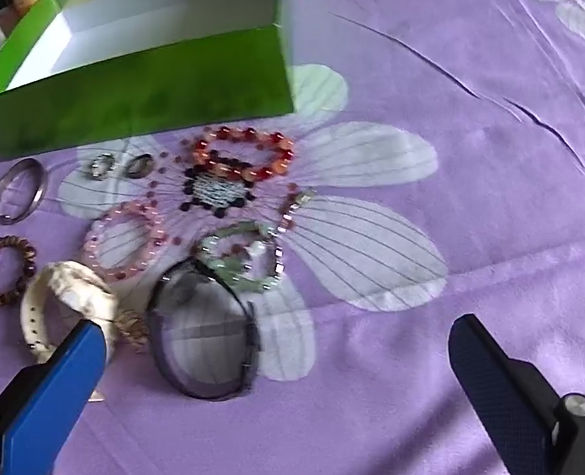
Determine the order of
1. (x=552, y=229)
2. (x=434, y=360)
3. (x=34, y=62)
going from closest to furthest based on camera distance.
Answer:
(x=434, y=360) → (x=552, y=229) → (x=34, y=62)

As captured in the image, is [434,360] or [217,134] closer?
[434,360]

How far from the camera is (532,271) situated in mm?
198

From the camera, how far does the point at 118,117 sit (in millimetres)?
273

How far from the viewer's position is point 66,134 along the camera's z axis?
0.936 ft

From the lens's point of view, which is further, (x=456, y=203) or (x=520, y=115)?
(x=520, y=115)

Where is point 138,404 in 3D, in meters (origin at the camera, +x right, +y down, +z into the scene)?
(-0.081, 0.091, 0.195)

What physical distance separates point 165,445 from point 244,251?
116 mm

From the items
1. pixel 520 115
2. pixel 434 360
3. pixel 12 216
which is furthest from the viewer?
pixel 12 216

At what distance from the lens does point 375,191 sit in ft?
0.784

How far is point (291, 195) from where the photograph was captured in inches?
9.69

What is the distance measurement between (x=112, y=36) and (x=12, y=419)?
1.419ft

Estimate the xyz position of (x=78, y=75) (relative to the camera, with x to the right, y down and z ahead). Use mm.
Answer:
(-144, -107, 234)

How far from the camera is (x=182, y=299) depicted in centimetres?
22.1

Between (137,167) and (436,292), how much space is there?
8.48 inches

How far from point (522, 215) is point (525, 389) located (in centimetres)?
17.2

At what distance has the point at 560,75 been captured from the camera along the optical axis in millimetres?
265

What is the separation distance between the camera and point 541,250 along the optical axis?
0.664 feet

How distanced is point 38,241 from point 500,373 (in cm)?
29.3

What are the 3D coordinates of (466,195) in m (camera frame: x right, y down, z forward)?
(0.104, -0.024, 0.228)

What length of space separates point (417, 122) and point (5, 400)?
26.7cm

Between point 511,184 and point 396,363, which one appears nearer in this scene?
point 396,363

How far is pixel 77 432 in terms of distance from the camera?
0.189 metres
